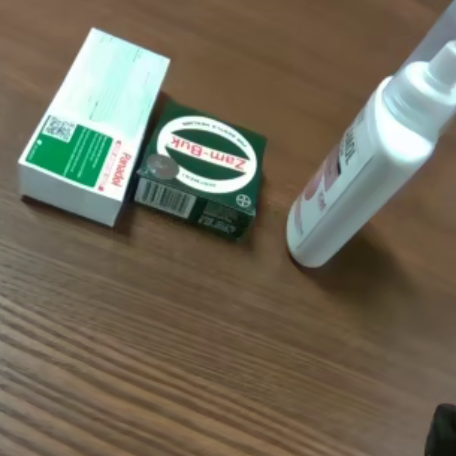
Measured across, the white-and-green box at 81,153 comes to 49 mm.
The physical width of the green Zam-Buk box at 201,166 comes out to 62 mm.
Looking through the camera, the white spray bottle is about 202 mm away.
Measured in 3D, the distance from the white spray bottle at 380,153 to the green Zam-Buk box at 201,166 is 93 mm.
